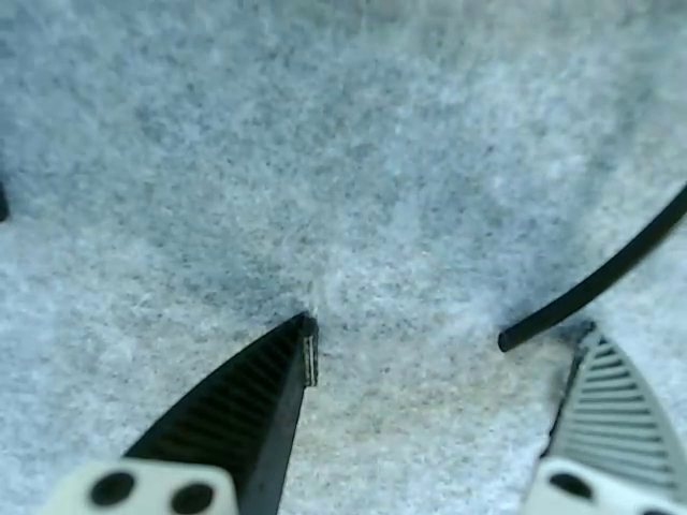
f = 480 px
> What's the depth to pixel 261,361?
0.104 meters
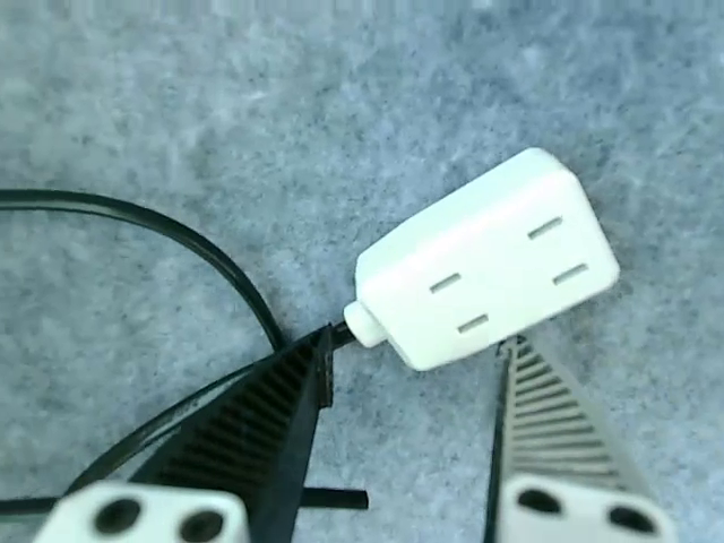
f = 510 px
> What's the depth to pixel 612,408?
0.146 meters
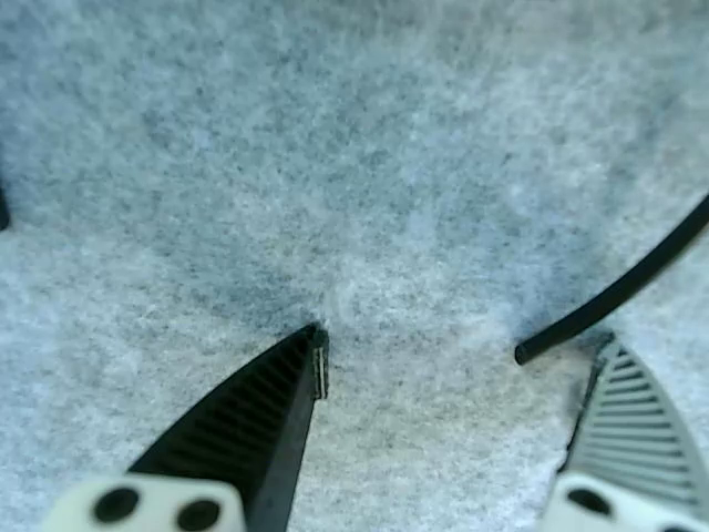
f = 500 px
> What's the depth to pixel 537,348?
0.114 meters
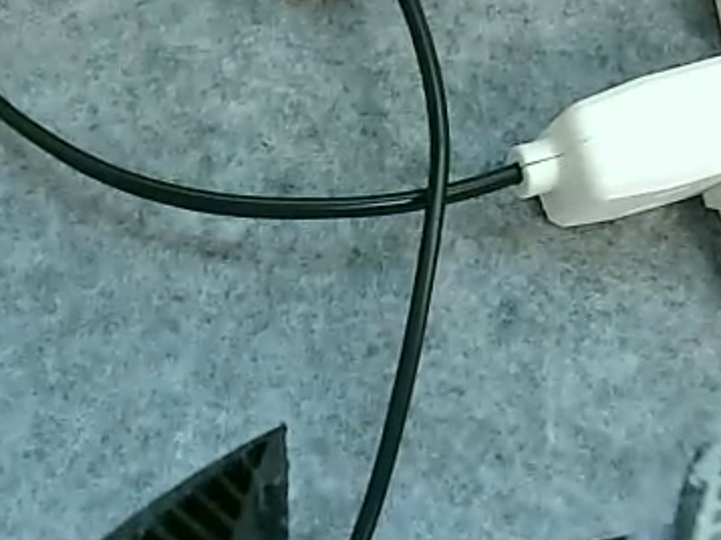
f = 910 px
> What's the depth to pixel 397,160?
0.185 meters
